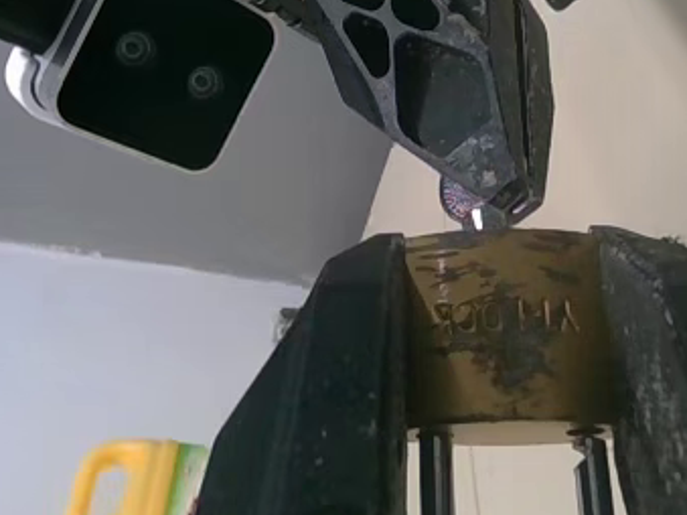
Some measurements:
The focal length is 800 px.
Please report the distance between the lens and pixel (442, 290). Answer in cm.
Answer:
9.0 cm
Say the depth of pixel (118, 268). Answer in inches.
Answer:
33.8 in
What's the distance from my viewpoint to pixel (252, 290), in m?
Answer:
0.880 m
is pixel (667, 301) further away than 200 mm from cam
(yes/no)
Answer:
no
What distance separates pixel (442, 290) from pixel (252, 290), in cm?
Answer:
79.7 cm
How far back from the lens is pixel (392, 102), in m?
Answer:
0.113 m
